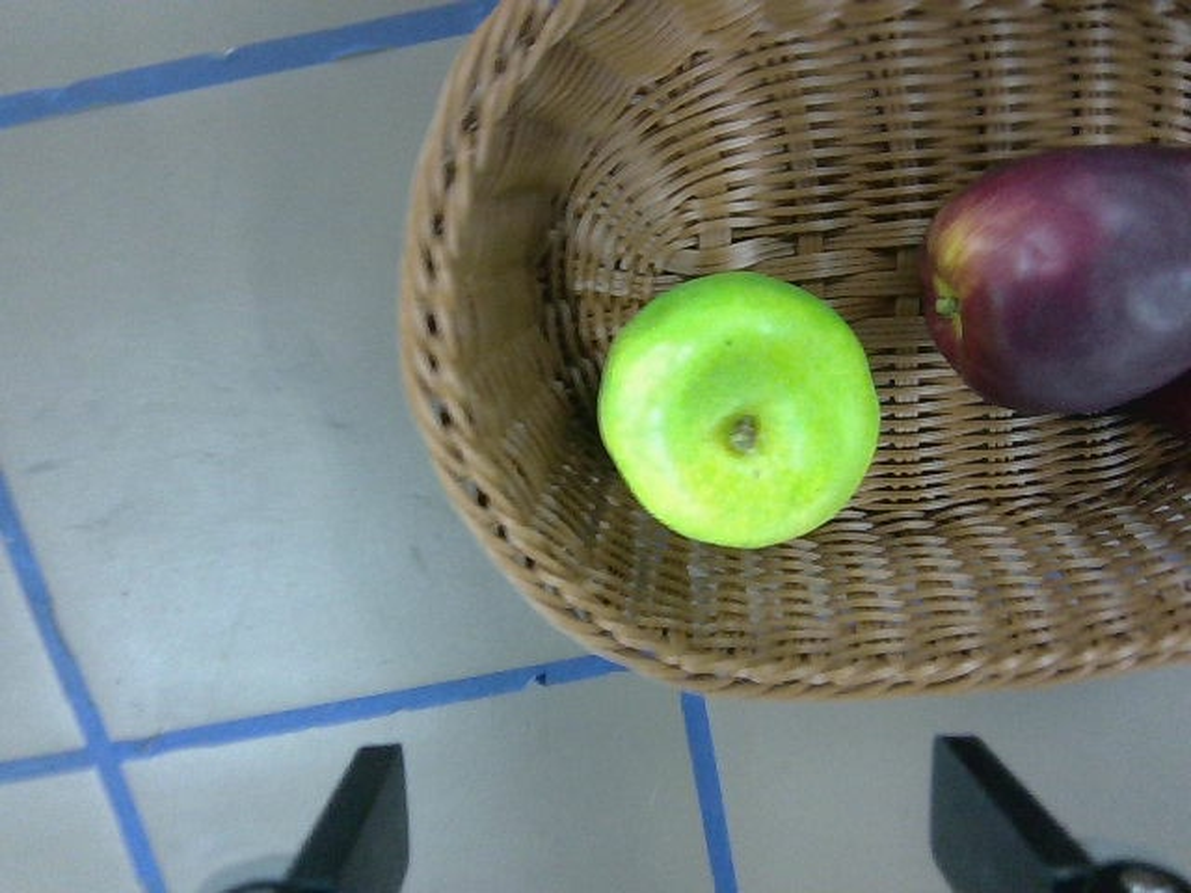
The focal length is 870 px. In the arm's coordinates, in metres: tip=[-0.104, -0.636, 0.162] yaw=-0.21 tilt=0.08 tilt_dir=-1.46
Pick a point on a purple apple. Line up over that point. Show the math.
Purple apple: pixel (1056, 265)
Going straight down, the gripper lands at: (624, 542)
Gap right in the image ≈ 0.112 m
Gap up in the image ≈ 0.087 m
Image right, in the arm's axes = (cos(yaw), sin(yaw)) = (cos(-0.21), sin(-0.21)) = (0.978, -0.208)
Image up, in the arm's axes = (-sin(yaw), cos(yaw)) = (0.208, 0.978)
Move = gap right · image right + gap up · image up = 0.112 · (0.978, -0.208) + 0.087 · (0.208, 0.978) = (0.128, 0.062) m
New position = tip + move = (-0.104, -0.636) + (0.128, 0.062) = (0.024, -0.574) m
Distance to move = √(0.128² + 0.062²) = 0.142 m
Lined up before the move (within 0.02 m)? 0.142 ≥ 0.02, so no
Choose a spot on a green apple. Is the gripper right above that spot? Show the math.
Green apple: pixel (737, 395)
Going straight down, the gripper lands at: (624, 542)
Gap right in the image ≈ 0.030 m
Gap up in the image ≈ 0.055 m
Image right, in the arm's axes = (cos(yaw), sin(yaw)) = (cos(-0.21), sin(-0.21)) = (0.978, -0.208)
Image up, in the arm's axes = (-sin(yaw), cos(yaw)) = (0.208, 0.978)
Move = gap right · image right + gap up · image up = 0.030 · (0.978, -0.208) + 0.055 · (0.208, 0.978) = (0.041, 0.048) m
New position = tip + move = (-0.104, -0.636) + (0.041, 0.048) = (-0.063, -0.588) m
Distance to move = √(0.041² + 0.048²) = 0.063 m
Lined up (within 0.02 m)? 0.063 ≥ 0.02, so no
